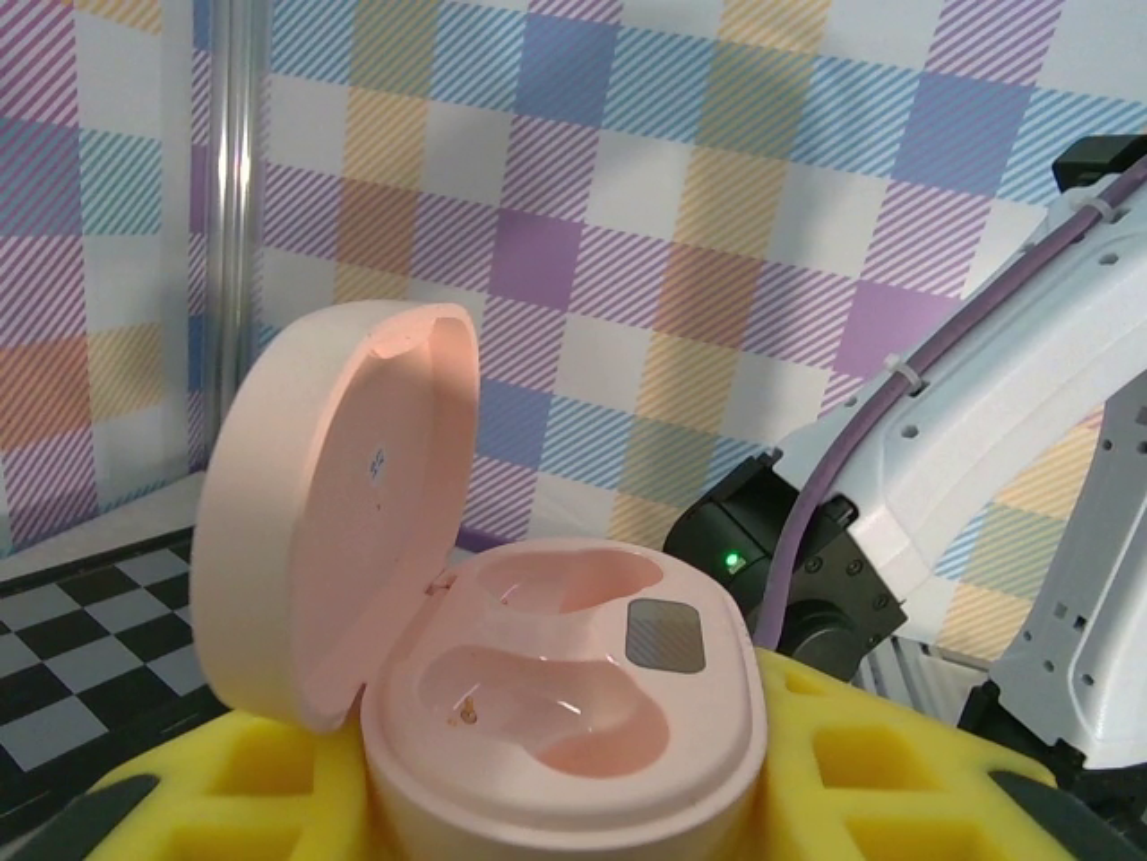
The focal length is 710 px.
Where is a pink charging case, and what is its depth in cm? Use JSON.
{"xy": [556, 695], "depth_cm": 7.0}
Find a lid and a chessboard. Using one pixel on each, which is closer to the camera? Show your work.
Lid: at (391, 411), depth ≈ 8.0 cm
Chessboard: at (101, 677), depth ≈ 42.1 cm
Comparison: 8.0 < 42.1
Closer to the camera: lid
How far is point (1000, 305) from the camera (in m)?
0.267
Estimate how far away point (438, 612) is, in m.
0.080
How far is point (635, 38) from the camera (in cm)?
63.7
